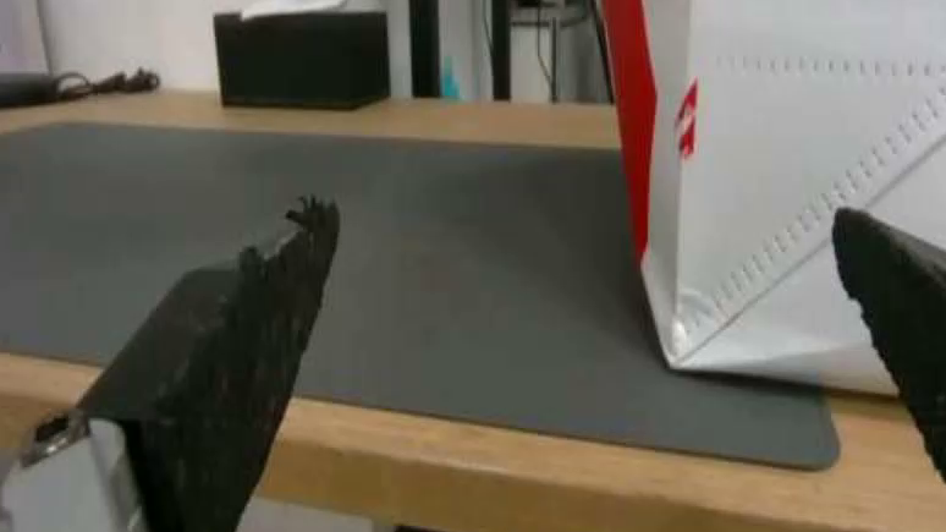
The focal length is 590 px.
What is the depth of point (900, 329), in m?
0.106
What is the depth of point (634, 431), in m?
0.245
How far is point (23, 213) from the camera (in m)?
0.433
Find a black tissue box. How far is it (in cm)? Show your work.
Position in the image: (315, 59)
Endpoints: (217, 62), (387, 58)
Size in the image = sqrt((387 - 217)**2 + (62 - 58)**2) = 170 px
Real size ~ 22.5 cm
Distance = focal length * real size / size in the image = 590 * 22.5 / 170 = 78.1 cm
